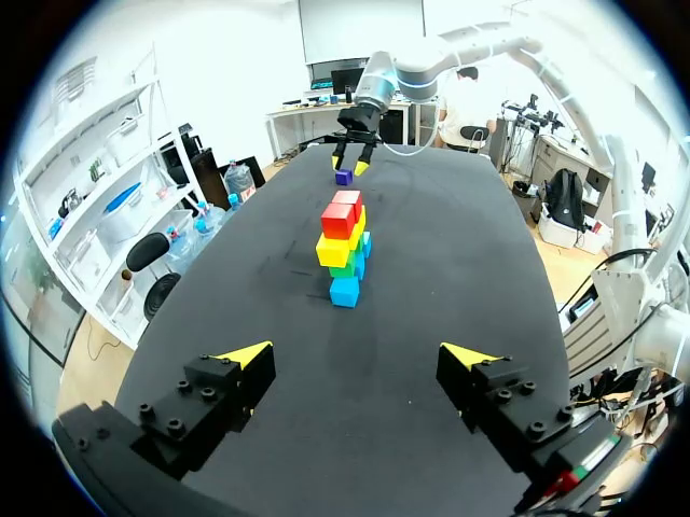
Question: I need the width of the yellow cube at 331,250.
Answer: That'd be about 36 mm.

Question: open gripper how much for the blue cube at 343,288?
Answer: Around 35 mm, I'd say.

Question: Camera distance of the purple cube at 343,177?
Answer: Somewhere near 518 mm.

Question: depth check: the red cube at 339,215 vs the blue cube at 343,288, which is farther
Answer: My answer is the blue cube.

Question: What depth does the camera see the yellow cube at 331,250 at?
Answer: 251 mm from the camera.

